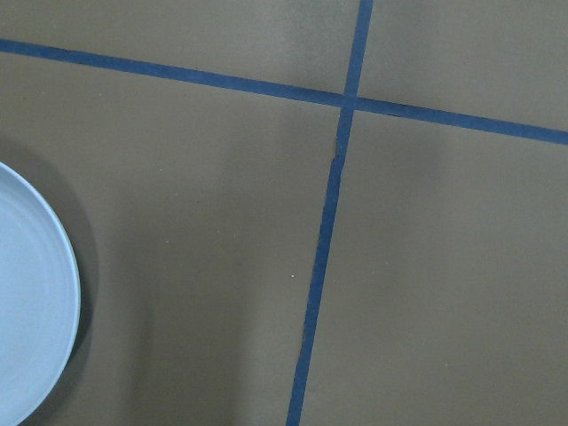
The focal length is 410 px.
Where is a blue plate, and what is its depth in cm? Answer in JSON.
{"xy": [31, 302], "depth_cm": 31.8}
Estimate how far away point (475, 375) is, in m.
0.319
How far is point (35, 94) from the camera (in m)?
0.320
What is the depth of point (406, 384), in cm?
32.0
